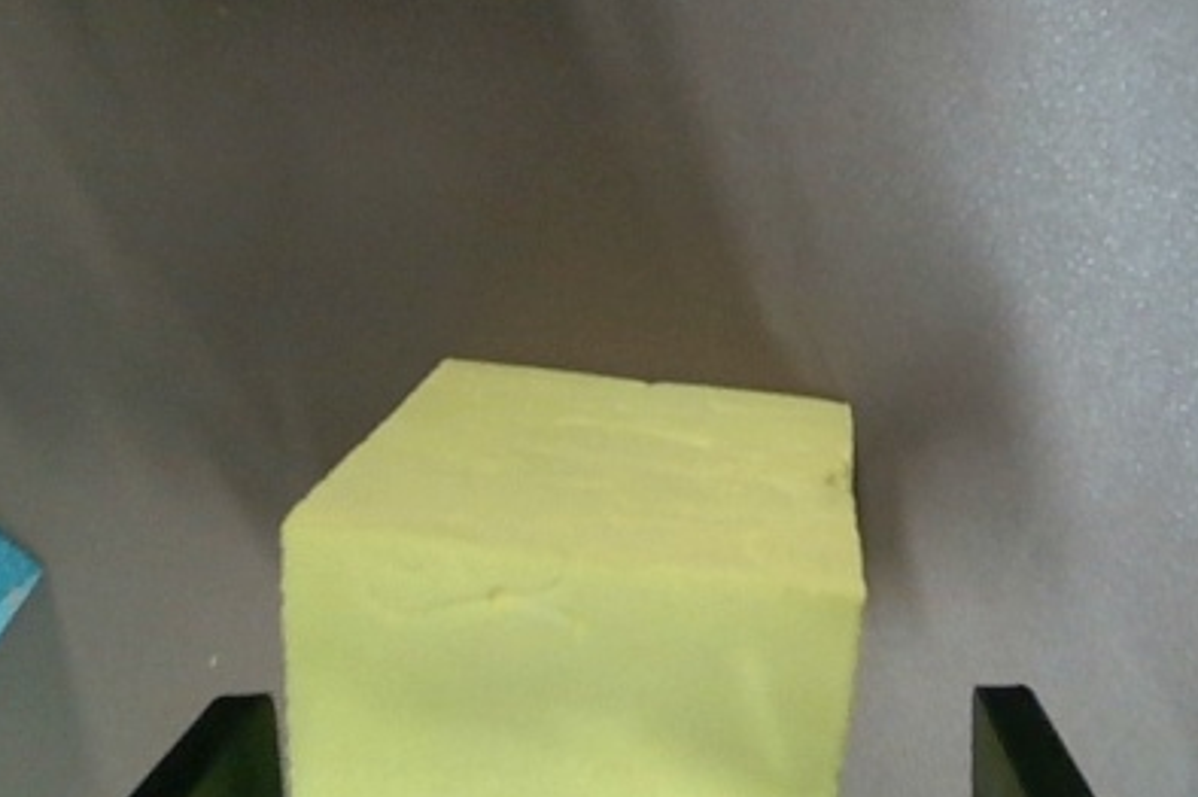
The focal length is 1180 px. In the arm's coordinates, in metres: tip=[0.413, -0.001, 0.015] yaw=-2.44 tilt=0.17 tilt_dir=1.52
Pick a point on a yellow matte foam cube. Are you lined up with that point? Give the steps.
Yellow matte foam cube: pixel (573, 591)
Where the gripper would land: (628, 704)
Gap right in the image ~ 0.002 m
Gap up in the image ~ 0.039 m
Image right, in the arm's axes = (cos(yaw), sin(yaw)) = (cos(-2.44), sin(-2.44)) = (-0.764, -0.645)
Image up, in the arm's axes = (-sin(yaw), cos(yaw)) = (0.645, -0.764)
Move = gap right * image right + gap up * image up = 0.002 * (-0.764, -0.645) + 0.039 * (0.645, -0.764) = (0.024, -0.031) m
New position = tip + move = (0.413, -0.001) + (0.024, -0.031) = (0.437, -0.032) m
Distance to move = sqrt(0.024**2 + (-0.031)**2) = 0.039 m
Lined up (within 0.02 m)? 0.039 >= 0.02, so no
